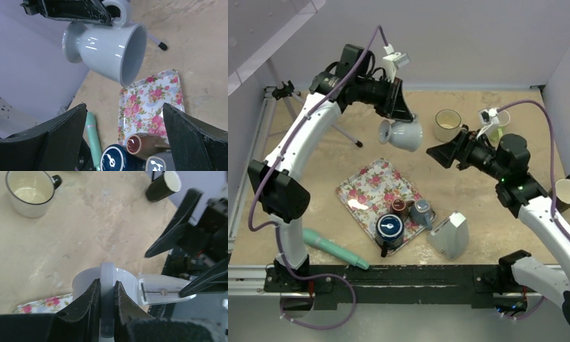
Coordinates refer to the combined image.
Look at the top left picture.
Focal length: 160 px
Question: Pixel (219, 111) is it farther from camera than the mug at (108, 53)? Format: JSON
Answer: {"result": true}

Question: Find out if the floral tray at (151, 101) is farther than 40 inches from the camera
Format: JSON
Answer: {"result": false}

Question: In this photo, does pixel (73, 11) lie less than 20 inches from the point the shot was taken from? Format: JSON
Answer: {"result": true}

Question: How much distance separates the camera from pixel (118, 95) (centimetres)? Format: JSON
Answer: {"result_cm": 56.5}

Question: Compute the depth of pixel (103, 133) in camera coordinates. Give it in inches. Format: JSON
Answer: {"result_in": 21.3}

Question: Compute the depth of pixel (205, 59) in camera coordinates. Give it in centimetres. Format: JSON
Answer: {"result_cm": 37.9}

